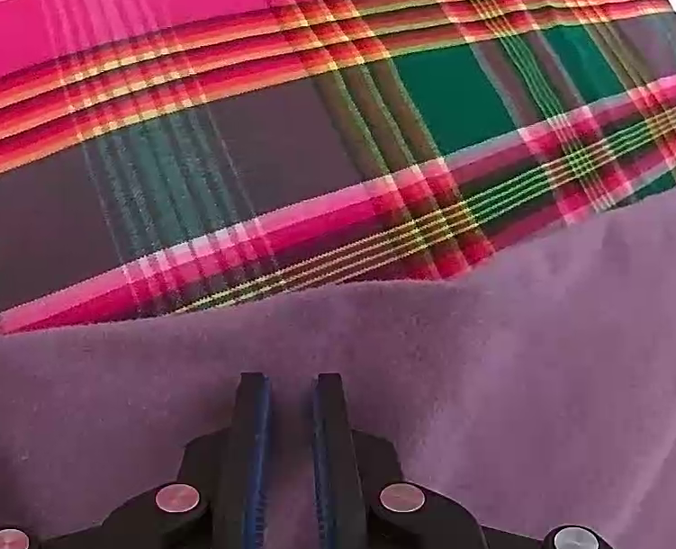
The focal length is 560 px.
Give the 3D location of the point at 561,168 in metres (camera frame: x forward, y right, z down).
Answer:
(0.186, 0.081, -0.037)

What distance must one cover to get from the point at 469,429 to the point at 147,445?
0.079 m

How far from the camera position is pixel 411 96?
17.2 centimetres

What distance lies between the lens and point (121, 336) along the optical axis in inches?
4.66

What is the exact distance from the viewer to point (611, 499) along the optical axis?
0.145 m

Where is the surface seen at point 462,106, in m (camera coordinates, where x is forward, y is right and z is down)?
(0.178, 0.042, -0.056)

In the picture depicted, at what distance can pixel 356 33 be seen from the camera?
173 millimetres

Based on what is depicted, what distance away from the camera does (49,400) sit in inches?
4.30

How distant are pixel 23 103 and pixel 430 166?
12.2cm

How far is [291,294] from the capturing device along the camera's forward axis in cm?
13.3

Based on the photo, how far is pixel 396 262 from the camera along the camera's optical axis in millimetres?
154

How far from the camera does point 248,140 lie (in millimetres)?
151

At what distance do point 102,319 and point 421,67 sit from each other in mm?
129

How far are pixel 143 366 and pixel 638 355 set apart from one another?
0.479 ft

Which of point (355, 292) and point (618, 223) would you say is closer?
point (355, 292)

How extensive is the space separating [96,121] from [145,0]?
1.90 inches

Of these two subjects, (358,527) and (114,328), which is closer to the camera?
(358,527)

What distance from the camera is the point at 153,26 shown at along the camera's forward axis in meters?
0.152

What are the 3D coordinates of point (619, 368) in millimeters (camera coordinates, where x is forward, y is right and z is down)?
(155, 88, 30)

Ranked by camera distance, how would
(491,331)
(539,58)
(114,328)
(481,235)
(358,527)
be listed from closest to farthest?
(358,527) < (114,328) < (491,331) < (481,235) < (539,58)

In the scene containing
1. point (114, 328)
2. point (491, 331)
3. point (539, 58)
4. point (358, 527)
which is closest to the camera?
point (358, 527)

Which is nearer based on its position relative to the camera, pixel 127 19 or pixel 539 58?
pixel 127 19

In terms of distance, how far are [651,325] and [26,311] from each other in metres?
0.185
